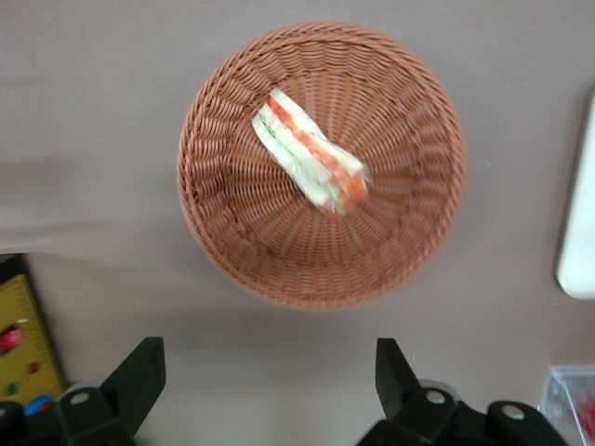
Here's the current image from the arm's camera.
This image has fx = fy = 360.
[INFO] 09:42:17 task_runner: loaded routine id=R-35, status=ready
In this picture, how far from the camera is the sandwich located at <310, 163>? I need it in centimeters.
33.3 cm
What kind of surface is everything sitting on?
A plain grey surface
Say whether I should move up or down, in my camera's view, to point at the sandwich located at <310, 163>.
up
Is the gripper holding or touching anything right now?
No, the gripper's jaws are open and empty.
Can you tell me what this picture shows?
A wrapped sandwich sits in a round woven basket, with black gripper jaws at the bottom and parts of a yellow object, a white object and a clear container at the edges.
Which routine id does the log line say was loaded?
The log line says routine R-35 was loaded.
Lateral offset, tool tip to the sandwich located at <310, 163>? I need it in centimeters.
right 2.3 cm
